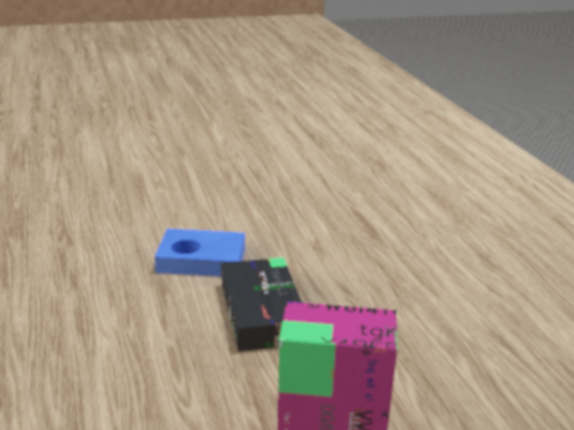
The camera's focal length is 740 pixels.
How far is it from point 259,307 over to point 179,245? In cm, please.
14.5 cm
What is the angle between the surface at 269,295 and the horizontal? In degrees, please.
0°
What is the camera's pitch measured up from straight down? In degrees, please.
63°
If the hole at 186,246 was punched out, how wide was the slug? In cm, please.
2.8 cm
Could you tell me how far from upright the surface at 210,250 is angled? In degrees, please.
90°
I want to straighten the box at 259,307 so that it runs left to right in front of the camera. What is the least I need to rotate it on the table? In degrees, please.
78°
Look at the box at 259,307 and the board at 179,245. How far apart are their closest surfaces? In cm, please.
0.9 cm
